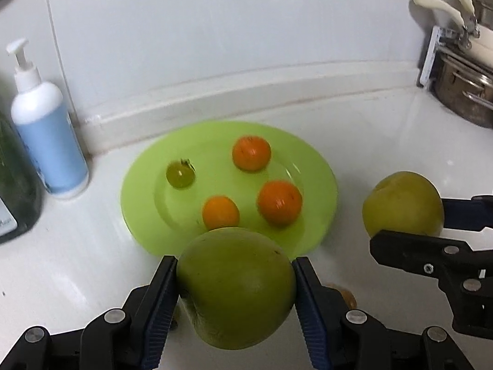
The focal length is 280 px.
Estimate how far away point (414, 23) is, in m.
0.450
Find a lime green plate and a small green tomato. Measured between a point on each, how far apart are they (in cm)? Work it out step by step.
Lime green plate: at (312, 164), depth ≈ 30.7 cm
Small green tomato: at (181, 173), depth ≈ 28.4 cm
Gap in the image plane ≈ 14.2 cm
Depth gap = 30.7 - 28.4 = 2.3 cm
Distance = √(gap in the image plane² + depth gap²) = √(14.2² + 2.3²) = 14.4 cm
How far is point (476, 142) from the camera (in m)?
0.398
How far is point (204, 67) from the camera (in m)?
0.361
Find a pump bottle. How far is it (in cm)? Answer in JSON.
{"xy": [47, 136], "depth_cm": 23.1}
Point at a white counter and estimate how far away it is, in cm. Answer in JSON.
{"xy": [400, 136], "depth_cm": 39.1}
